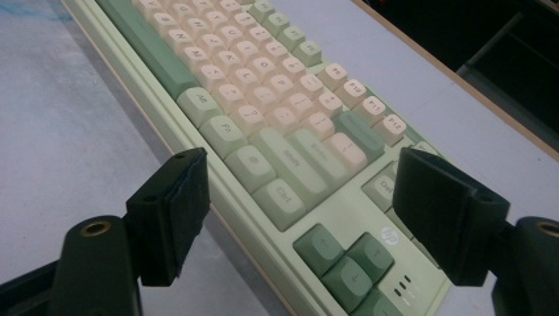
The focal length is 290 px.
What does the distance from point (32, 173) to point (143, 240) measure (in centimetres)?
10.5

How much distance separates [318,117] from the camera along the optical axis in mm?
179

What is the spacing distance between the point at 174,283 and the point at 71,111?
0.112 metres

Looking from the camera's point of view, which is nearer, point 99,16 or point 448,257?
point 448,257

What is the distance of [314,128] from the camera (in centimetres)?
17.4

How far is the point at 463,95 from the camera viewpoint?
36.0cm

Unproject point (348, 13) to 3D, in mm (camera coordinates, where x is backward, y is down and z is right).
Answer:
(-400, -202, 98)

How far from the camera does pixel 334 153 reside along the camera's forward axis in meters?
0.170

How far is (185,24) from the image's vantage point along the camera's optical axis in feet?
0.645

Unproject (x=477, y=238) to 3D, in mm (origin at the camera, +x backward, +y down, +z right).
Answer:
(-71, 20, 50)

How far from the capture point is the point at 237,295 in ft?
0.429

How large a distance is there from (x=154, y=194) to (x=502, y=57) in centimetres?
168.3

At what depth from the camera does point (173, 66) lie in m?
0.167

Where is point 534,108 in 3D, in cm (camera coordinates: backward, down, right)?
(-129.2, -22.4, 116.1)

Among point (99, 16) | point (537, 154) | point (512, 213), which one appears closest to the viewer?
point (99, 16)

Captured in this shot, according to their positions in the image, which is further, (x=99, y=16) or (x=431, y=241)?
(x=99, y=16)

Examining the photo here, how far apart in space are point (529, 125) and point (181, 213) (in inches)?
68.30

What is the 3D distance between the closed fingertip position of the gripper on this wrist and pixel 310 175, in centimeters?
3.8

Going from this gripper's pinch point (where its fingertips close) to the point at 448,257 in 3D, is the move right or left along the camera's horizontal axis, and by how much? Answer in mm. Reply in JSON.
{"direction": "right", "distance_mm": 37}

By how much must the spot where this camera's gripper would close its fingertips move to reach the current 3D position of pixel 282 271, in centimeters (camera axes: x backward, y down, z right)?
(-1.2, 4.3, -0.7)

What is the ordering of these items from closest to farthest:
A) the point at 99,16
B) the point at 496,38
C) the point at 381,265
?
1. the point at 381,265
2. the point at 99,16
3. the point at 496,38

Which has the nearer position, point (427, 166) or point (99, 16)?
point (427, 166)

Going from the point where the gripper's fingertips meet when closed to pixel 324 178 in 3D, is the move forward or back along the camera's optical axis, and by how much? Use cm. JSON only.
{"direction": "forward", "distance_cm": 4.2}

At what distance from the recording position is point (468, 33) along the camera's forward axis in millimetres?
1382

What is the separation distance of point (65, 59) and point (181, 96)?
86 millimetres

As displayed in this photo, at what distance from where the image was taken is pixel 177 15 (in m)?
0.200

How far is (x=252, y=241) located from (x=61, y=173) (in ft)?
0.318
